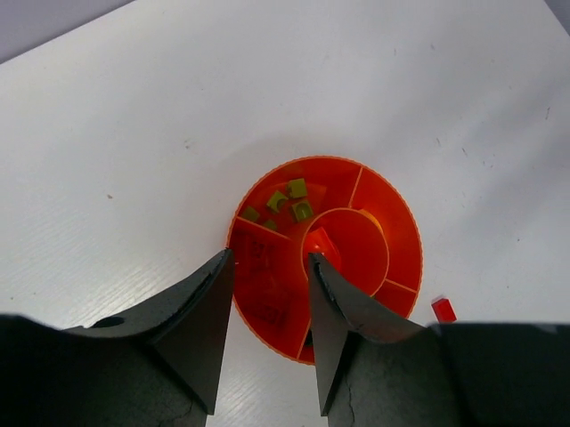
The 3D distance between the spot at <449, 83> and the spot at <499, 91> comes to 7.4cm.
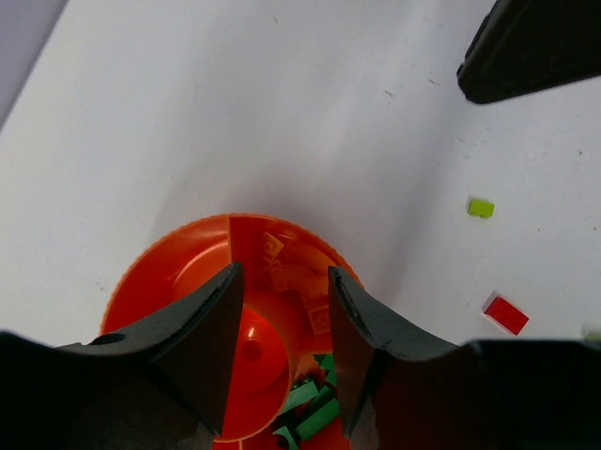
The 3D distance between the spot at <523, 202> and the spot at <159, 169> comes to 28.8cm.
